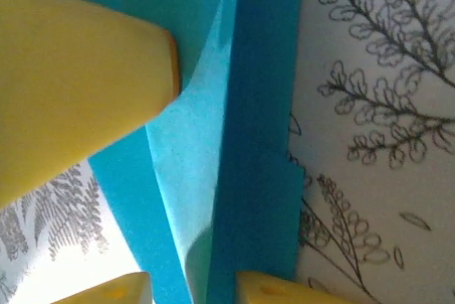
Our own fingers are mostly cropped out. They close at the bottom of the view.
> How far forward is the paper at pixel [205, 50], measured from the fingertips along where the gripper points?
1.5 cm more.
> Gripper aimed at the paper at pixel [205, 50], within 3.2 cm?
nope
